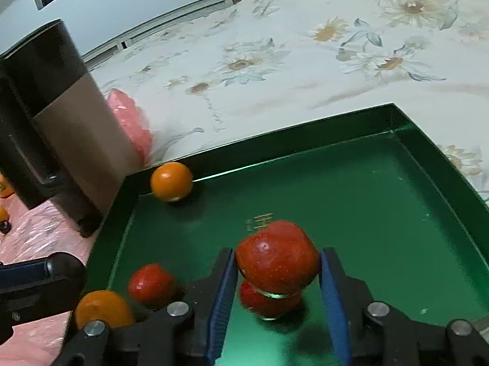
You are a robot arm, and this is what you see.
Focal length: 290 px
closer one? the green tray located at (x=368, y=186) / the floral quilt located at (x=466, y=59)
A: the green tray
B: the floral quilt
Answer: A
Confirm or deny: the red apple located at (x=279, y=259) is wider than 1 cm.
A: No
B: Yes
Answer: B
